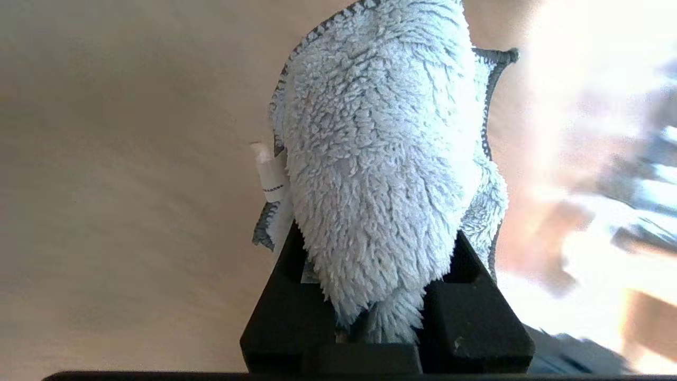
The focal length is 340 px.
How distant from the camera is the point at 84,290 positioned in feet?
0.79

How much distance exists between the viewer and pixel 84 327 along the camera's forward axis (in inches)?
9.83

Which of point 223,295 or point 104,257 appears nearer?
point 104,257

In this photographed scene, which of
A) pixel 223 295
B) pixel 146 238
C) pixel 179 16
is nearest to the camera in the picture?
pixel 179 16

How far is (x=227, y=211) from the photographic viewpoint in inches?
11.60

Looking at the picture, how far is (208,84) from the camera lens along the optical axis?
0.804ft

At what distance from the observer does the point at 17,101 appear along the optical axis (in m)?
0.18

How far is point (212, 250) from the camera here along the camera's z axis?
29.7 cm

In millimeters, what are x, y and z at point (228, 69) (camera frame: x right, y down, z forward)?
(-78, -92, 250)

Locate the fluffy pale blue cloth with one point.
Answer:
(375, 159)

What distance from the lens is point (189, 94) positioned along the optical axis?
239 mm

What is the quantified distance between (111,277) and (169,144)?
0.11 metres

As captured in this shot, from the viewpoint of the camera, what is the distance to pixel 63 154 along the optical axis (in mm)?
206

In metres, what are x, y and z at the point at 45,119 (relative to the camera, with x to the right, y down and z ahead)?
(-0.164, -0.043, 0.194)

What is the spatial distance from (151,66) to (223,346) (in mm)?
257

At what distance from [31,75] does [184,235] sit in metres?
0.14

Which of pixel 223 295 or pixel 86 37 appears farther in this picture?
pixel 223 295

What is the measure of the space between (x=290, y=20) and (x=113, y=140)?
0.506 ft
